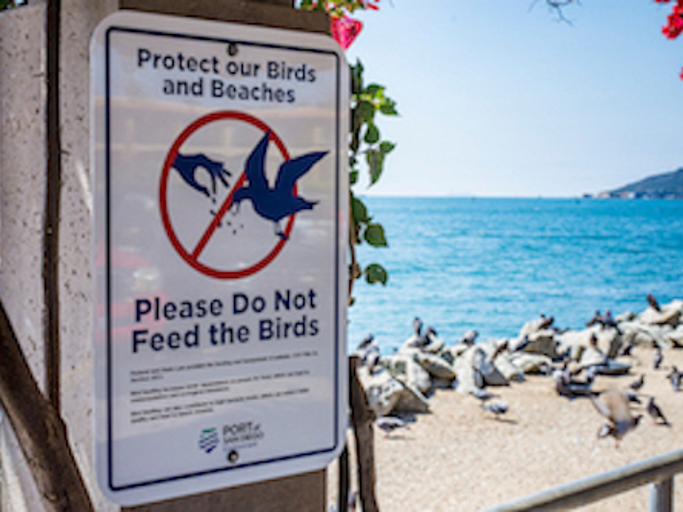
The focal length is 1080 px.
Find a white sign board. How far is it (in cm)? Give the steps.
Position in the image: (216, 256)
Edges: (216, 486), (220, 25)
Size in pixels = sqrt((220 - 216)^2 + (486 - 25)^2) = 461 px
Physical size ≈ 45.0 cm
Distance from the camera = focal length * physical size / size in pixels = 1080 * 45.0 / 461 = 105.4 cm
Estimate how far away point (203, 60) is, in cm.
104.1
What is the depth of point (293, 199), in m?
1.084
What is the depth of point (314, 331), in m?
1.108
